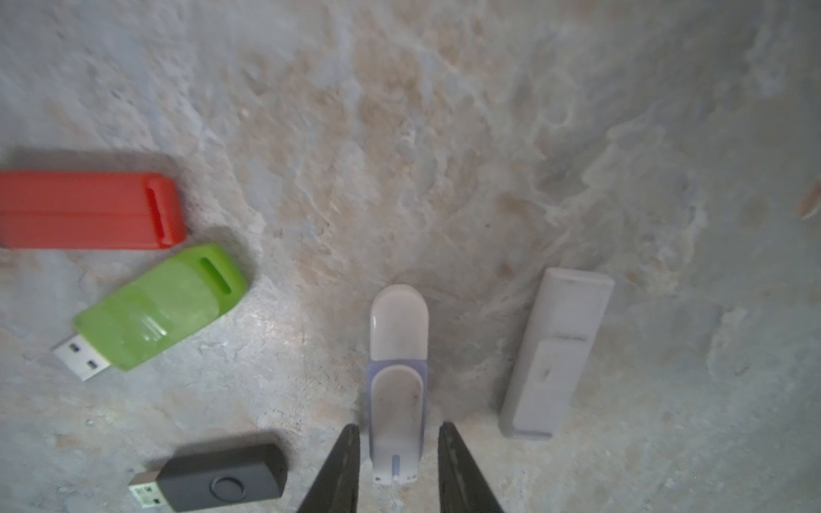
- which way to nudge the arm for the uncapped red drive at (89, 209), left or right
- Left
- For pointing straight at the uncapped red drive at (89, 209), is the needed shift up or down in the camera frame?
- Up
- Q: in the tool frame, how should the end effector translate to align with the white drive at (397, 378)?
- 1 mm to the left, then 25 mm up
